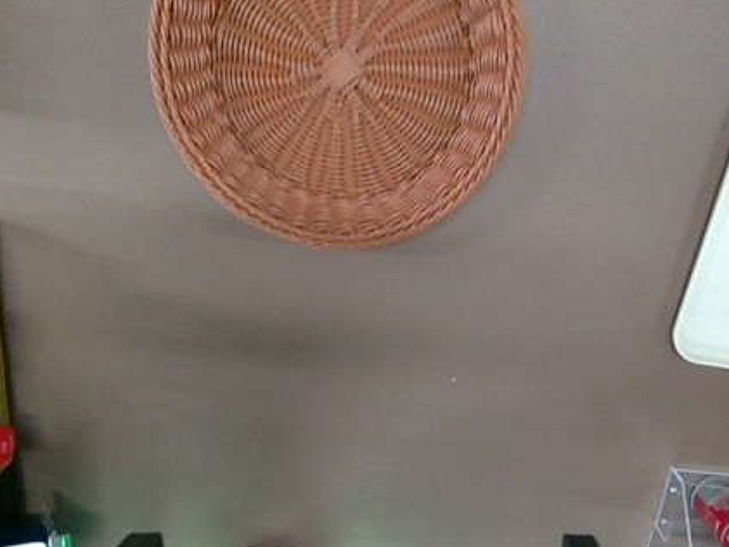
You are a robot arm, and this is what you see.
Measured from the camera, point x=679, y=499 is 0.704 metres away.
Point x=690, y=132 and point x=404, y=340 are 0.328 metres apart.
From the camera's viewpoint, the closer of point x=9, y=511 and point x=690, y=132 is point x=690, y=132.
